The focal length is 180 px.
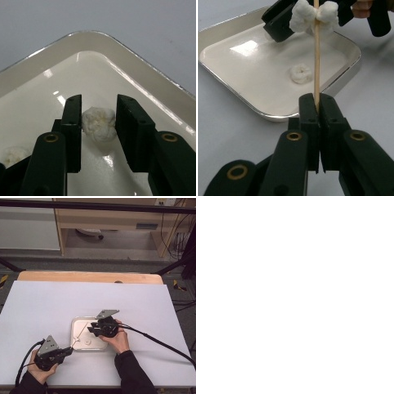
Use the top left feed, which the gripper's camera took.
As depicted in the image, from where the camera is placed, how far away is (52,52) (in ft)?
0.501

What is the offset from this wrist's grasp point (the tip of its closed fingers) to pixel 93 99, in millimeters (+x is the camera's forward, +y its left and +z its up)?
(26, 4, 5)

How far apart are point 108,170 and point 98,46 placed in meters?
0.104

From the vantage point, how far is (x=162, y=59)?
16.2 centimetres

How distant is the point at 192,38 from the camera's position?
17.7 cm

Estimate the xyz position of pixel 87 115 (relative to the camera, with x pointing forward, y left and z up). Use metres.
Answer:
(0.099, 0.006, -0.010)

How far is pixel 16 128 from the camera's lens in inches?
4.97

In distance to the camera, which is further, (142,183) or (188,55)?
(188,55)

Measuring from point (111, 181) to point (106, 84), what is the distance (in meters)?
0.073

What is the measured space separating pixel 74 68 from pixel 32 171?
11.7 centimetres

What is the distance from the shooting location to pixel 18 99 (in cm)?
14.0

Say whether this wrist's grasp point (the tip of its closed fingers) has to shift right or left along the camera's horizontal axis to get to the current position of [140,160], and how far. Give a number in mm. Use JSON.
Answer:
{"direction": "right", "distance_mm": 17}

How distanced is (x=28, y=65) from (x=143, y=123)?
111 millimetres

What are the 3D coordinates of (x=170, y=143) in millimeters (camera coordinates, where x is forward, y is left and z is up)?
(67, -26, -17)

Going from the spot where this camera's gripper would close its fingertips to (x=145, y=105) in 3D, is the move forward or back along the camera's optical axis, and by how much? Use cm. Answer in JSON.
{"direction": "forward", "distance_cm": 2.3}

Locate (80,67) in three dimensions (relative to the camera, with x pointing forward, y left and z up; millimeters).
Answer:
(157, 16, 27)

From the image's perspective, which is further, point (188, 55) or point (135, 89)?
point (188, 55)

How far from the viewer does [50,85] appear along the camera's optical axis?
147 mm

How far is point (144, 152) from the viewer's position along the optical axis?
0.076m

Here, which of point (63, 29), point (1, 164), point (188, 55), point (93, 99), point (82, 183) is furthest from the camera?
point (63, 29)

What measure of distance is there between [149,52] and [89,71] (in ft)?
0.194

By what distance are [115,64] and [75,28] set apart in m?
0.071

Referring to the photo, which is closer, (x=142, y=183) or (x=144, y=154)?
(x=144, y=154)

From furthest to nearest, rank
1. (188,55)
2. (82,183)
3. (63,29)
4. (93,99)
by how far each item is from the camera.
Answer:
(63,29), (188,55), (93,99), (82,183)

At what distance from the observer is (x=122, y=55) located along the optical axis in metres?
0.148

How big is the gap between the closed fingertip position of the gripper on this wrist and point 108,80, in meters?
0.042

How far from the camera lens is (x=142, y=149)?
75 millimetres
